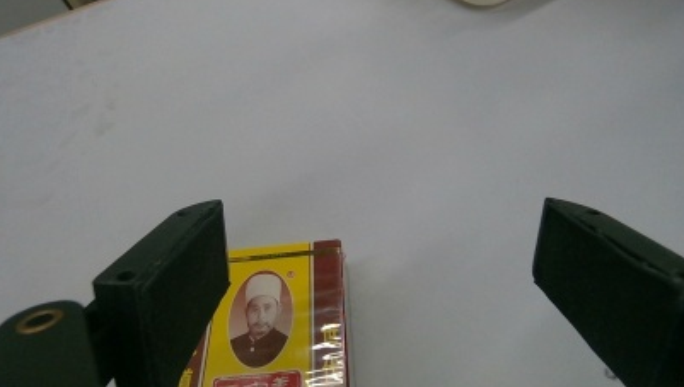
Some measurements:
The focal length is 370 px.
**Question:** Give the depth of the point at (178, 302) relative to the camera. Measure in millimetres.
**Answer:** about 71 millimetres

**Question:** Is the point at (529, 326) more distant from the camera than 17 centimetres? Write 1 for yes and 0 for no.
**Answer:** 0

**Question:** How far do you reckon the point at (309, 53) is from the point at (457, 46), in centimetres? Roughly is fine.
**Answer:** about 10 centimetres

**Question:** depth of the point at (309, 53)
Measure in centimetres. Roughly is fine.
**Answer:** about 26 centimetres

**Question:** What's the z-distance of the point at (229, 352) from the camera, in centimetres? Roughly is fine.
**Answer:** about 12 centimetres

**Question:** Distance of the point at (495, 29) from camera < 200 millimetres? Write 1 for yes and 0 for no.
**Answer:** 0

